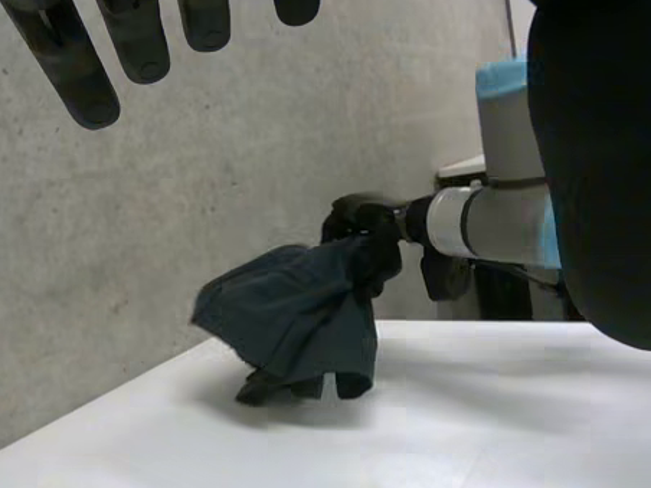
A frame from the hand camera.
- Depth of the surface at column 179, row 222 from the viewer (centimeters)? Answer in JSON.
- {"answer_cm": 92.0}
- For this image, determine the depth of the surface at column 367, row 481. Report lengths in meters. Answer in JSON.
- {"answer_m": 0.450}
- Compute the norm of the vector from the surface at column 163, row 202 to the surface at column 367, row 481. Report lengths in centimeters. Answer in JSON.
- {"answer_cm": 59.0}
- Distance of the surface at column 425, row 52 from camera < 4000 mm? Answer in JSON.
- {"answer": true}
